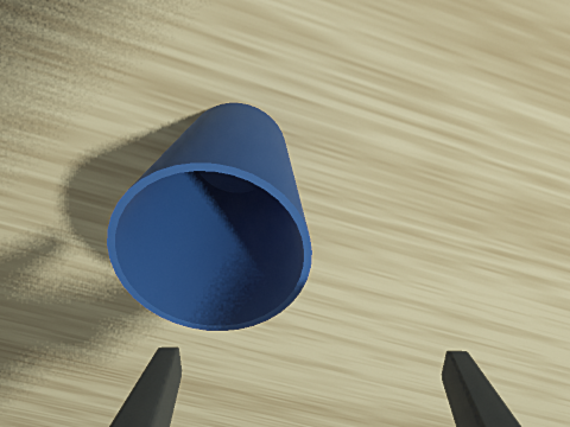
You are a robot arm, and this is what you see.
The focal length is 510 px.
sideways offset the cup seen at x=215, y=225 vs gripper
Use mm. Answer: 45 mm to the left.
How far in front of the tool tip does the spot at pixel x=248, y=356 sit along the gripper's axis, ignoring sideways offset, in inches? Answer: 6.5 in.
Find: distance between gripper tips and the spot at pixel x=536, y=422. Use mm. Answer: 338 mm.
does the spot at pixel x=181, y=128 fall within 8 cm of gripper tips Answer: No.
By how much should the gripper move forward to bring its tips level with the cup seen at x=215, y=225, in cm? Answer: 12.6 cm.
